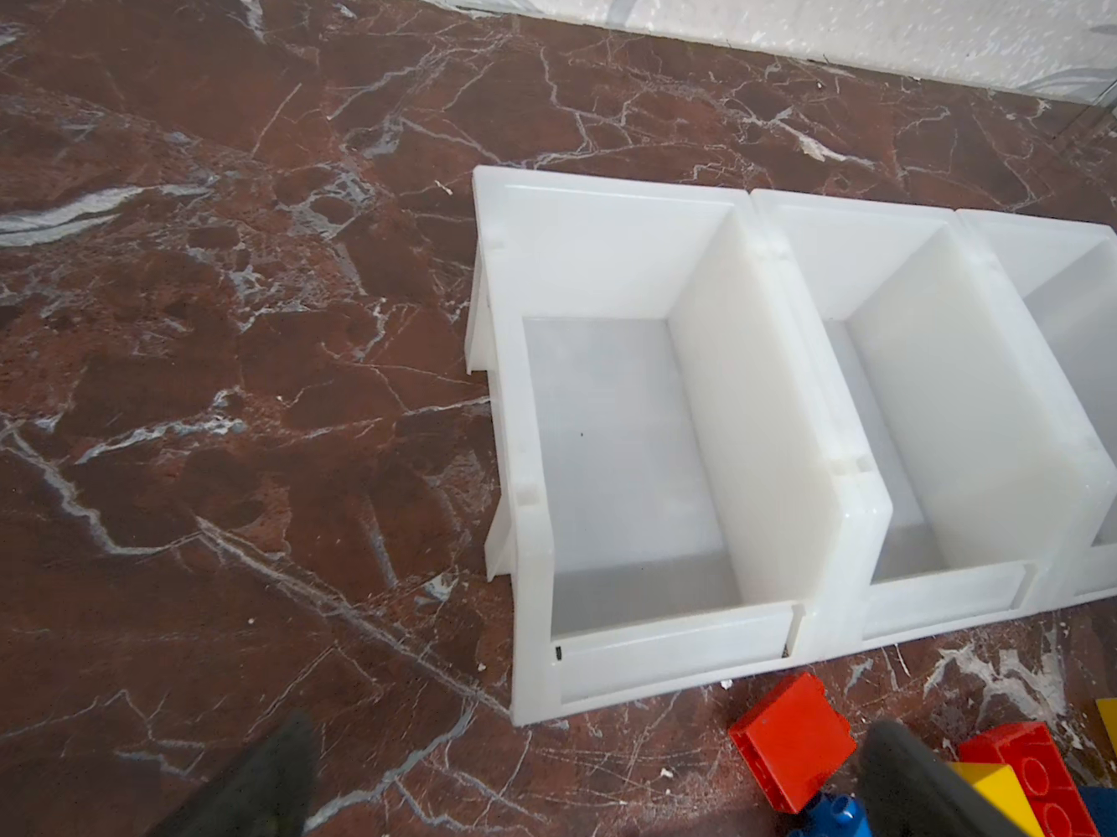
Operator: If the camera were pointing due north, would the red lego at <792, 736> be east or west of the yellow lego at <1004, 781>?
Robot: West
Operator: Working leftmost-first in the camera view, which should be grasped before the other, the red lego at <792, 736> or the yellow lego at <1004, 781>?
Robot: The red lego
